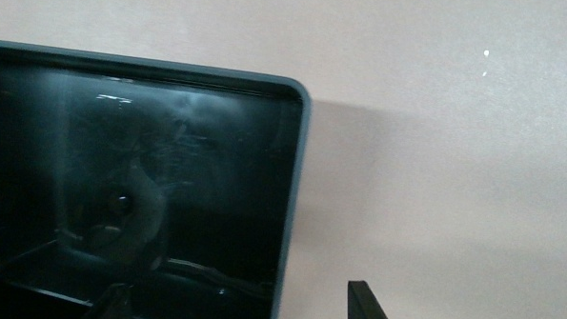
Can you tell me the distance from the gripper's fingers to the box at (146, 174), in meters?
0.19

